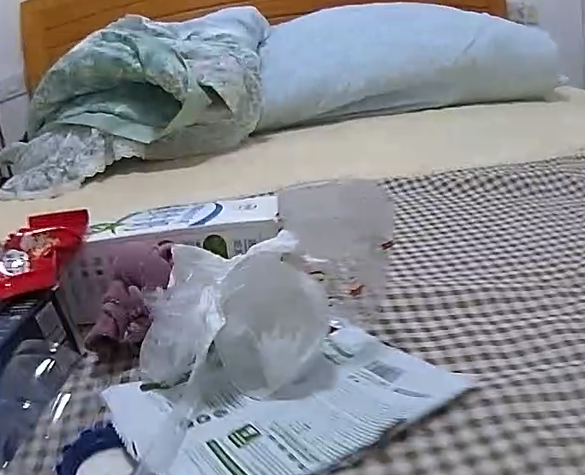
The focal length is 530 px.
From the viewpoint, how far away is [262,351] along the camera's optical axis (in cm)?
28.0

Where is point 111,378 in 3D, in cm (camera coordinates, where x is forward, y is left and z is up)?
(32.8, 12.1, -8.9)

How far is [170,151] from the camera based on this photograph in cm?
101.4

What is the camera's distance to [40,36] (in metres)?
1.60

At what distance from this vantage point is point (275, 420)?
267 mm

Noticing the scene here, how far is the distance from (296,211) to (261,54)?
977 mm

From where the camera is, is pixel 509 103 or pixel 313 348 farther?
pixel 509 103

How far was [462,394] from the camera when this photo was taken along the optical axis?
0.891 ft

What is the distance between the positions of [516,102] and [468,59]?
0.585 ft

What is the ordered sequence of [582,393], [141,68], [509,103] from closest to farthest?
[582,393], [141,68], [509,103]

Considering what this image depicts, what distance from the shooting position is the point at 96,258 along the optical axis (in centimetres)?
38.1

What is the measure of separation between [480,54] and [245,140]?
1.993ft

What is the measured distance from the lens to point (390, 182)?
2.249ft

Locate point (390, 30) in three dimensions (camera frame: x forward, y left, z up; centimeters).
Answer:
(122.6, -22.7, 52.4)

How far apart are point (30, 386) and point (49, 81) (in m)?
0.86

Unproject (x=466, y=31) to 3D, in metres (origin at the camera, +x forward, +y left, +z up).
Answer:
(1.212, -0.415, 0.541)

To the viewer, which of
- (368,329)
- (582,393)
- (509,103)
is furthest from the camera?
(509,103)

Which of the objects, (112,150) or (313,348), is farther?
(112,150)

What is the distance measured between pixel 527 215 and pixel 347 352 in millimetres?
322

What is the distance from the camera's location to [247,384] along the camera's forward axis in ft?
0.94

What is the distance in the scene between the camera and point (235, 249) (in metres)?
0.37

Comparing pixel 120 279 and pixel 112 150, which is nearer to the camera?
pixel 120 279

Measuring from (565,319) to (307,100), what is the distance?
915 millimetres
